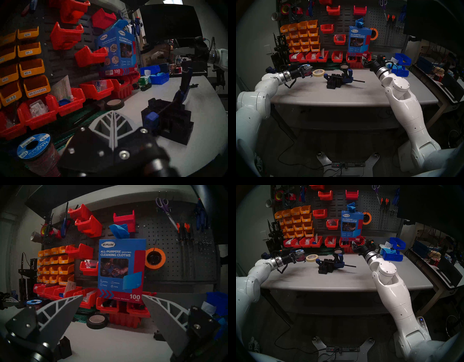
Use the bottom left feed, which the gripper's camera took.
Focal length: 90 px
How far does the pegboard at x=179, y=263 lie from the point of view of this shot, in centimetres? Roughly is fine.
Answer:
43 centimetres
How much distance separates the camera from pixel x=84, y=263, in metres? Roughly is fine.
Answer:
0.46 metres
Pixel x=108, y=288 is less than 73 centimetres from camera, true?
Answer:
yes
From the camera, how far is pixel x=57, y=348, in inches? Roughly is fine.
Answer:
8 inches
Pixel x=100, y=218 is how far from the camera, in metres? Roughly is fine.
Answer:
0.58 metres
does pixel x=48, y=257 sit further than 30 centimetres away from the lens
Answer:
yes
